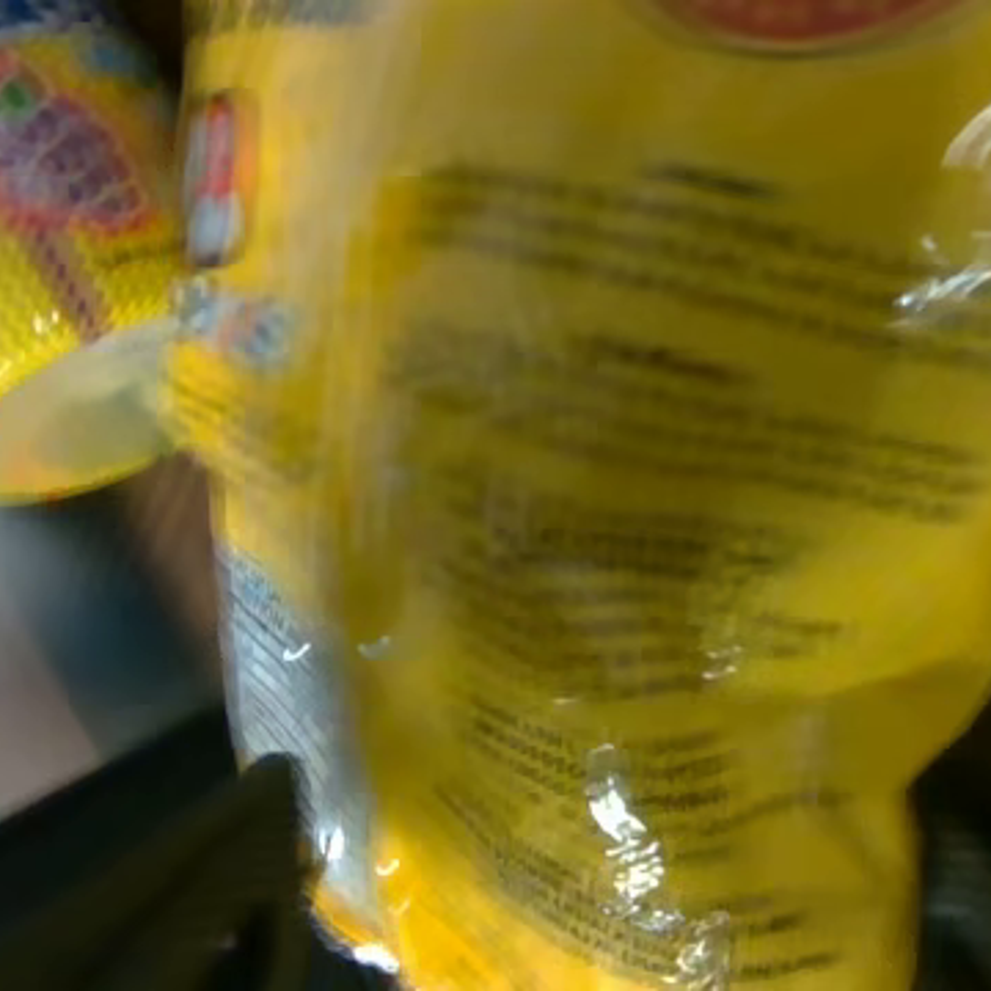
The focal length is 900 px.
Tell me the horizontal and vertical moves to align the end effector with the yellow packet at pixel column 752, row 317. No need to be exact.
1 centimeter right, 6 centimeters up
